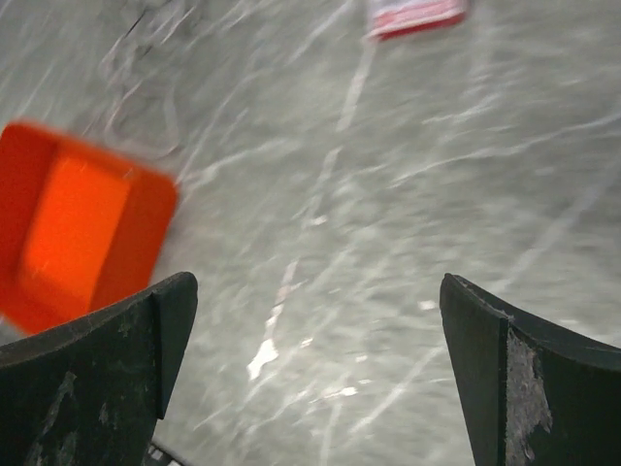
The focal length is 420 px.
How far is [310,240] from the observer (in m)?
0.361

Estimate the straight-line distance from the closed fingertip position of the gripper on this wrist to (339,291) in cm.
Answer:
20.3

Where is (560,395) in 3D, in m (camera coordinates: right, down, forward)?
(0.042, 0.027, 0.068)

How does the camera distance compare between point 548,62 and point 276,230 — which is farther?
point 276,230

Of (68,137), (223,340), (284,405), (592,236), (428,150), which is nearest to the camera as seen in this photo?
(592,236)

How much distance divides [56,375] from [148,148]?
0.394 m

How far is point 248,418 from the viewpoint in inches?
14.69

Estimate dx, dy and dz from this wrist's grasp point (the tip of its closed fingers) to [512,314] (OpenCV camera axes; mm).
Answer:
(45, 1, -52)

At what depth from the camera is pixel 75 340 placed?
0.288 feet

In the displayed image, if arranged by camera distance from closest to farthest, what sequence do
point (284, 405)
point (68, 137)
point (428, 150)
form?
point (428, 150) < point (284, 405) < point (68, 137)

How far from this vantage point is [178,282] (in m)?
0.135

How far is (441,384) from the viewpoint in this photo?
1.025 feet

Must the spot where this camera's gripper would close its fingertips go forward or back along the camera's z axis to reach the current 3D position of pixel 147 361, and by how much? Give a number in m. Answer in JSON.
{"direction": "back", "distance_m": 0.036}

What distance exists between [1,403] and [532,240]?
12.18 inches

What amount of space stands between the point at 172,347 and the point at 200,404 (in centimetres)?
29.8

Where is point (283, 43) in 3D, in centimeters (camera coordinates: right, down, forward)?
(-2.4, -17.3, 38.4)

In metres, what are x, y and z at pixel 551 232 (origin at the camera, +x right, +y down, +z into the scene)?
(0.172, 0.000, 0.290)

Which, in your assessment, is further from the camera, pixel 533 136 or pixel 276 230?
pixel 276 230

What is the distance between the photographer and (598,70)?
285 mm

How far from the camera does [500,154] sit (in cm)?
30.7

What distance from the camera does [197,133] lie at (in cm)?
41.4

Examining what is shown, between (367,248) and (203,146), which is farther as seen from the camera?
(203,146)

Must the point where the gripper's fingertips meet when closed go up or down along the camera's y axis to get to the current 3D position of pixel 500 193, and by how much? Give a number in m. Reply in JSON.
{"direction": "up", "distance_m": 0.047}

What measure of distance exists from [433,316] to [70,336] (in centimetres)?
27.3

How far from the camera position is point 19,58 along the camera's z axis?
0.523 metres

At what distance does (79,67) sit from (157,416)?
0.485 metres

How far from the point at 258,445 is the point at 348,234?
19.9 centimetres
